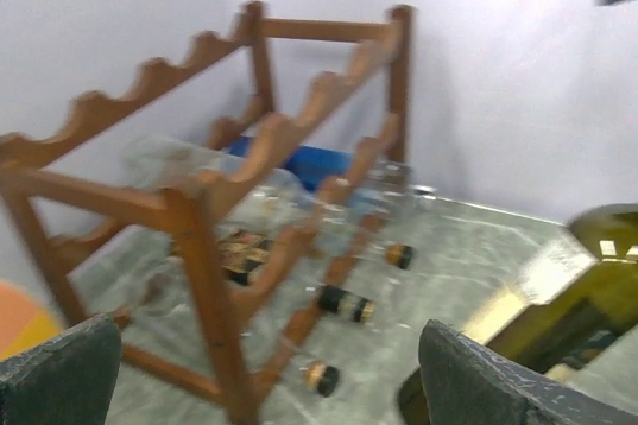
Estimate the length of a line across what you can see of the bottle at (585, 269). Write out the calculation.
True span ≈ 6.7 cm
Opposite edges: (556, 236), (633, 325)
Span in the image = √((633 - 556)² + (325 - 236)²) = 118 px
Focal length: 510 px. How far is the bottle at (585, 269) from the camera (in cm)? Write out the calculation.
Distance = focal length × true span / span in the image = 510 × 6.7 / 118 = 29.0 cm
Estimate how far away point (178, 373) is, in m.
0.500
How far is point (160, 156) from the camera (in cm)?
55.7
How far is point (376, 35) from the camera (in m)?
0.612
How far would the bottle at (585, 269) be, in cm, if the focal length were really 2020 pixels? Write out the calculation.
Distance = focal length × true span / span in the image = 2020 × 6.7 / 118 = 114.7 cm
